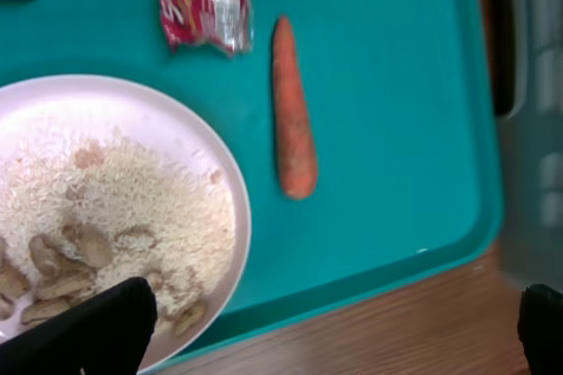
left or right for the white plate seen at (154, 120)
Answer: Left.
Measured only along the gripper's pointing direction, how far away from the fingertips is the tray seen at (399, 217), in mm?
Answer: About 205 millimetres.
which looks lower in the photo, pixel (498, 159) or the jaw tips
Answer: The jaw tips are lower in the photo.
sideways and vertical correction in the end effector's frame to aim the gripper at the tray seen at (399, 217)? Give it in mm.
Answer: The gripper should go 52 millimetres right and 114 millimetres down.
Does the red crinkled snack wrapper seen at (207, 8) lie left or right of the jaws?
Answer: Left, that's it.
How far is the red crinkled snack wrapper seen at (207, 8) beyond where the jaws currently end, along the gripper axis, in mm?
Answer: About 205 millimetres.
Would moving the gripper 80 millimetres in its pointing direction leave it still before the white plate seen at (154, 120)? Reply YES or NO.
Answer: YES
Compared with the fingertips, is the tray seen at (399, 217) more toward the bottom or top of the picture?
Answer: The tray seen at (399, 217) is closer to the top edge than the fingertips.
